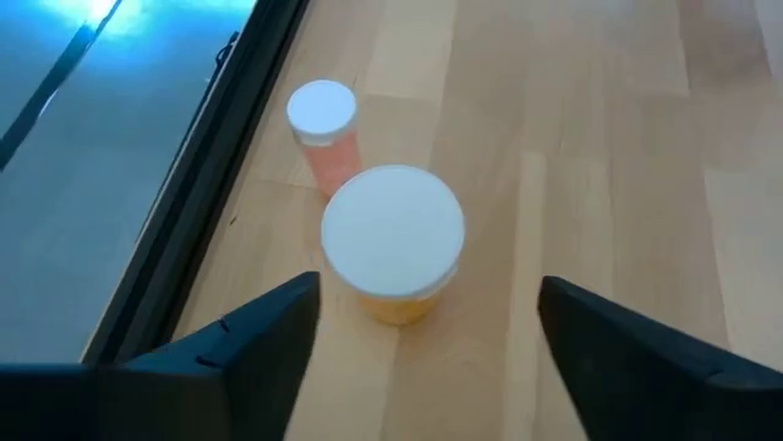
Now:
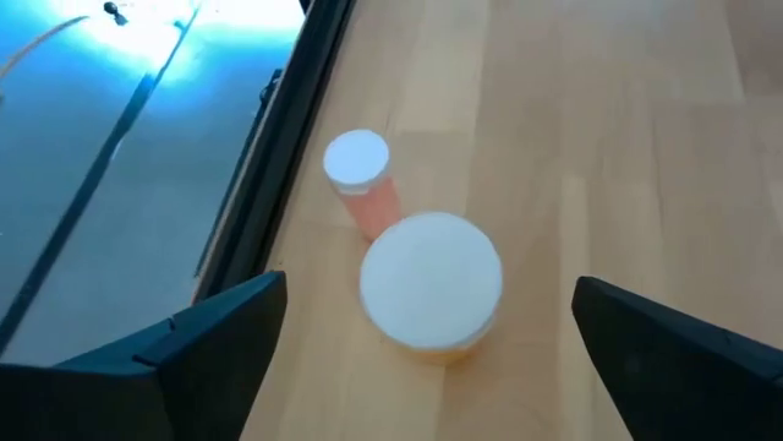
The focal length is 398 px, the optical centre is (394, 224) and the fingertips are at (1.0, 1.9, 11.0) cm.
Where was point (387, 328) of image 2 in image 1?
[347, 275]
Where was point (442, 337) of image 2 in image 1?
[401, 286]
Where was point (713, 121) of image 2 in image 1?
[662, 111]
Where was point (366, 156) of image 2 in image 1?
[332, 106]
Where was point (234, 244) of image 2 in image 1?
[180, 205]
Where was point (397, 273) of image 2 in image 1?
[358, 221]
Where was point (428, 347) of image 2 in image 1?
[387, 295]
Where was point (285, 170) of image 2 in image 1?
[240, 132]
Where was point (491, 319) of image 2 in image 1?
[451, 270]
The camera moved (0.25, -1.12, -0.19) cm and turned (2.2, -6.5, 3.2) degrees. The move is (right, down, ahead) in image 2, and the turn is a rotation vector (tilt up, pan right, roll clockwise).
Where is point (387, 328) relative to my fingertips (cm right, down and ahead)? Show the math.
Match in image 1: (347, 275)
Lens distortion: small
Corrected for the turn = (347, 275) rotated by (-2.2, 6.5, -3.2) degrees = (396, 292)
Parallax in y = 292 − 328 = -36 px
Pixels from centre = 292 − 224 = 68 px
Depth = (focal length × move down − pixels from centre × move ahead) ÷ parallax = (398 × (-1.12) − 68 × (-0.19)) ÷ (-36) = (-445.76 − (-12.92)) ÷ (-36) = -432.84 ÷ (-36) = 12.0 cm
Right of the camera = (x − centre x) × depth ÷ focal length = (387 − 394) × 12.0 ÷ 398 = -0.2 cm
Down from the camera = (y − centre y) × depth ÷ focal length = (328 − 224) × 12.0 ÷ 398 = 3.1 cm
From the fingertips = (right, down, depth) − fingertips = (-0.2, 3.1, 12.0) − (1.0, 1.9, 11.0) = (-1.2, 1.2, 1.0) cm
Would the fingertips close on that exact spot? maybe
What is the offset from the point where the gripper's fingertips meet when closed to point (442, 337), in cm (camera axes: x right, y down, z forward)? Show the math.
Match in image 1: (401, 286)
Lens distortion: small
Corrected for the turn = (401, 286) rotated by (-2.2, 6.5, -3.2) degrees = (451, 301)
Parallax in y = 301 − 337 = -36 px
Pixels from centre = 301 − 224 = 77 px
Depth = (focal length × move down − pixels from centre × move ahead) ÷ parallax = (398 × (-1.12) − 77 × (-0.19)) ÷ (-36) = (-445.76 − (-14.63)) ÷ (-36) = -431.13 ÷ (-36) = 12.0 cm
Right of the camera = (x − centre x) × depth ÷ focal length = (442 − 394) × 12.0 ÷ 398 = 1.4 cm
Down from the camera = (y − centre y) × depth ÷ focal length = (337 − 224) × 12.0 ÷ 398 = 3.4 cm
From the fingertips = (right, down, depth) − fingertips = (1.4, 3.4, 12.0) − (1.0, 1.9, 11.0) = (0.4, 1.5, 1.0) cm
Would the fingertips close on that exact spot? maybe
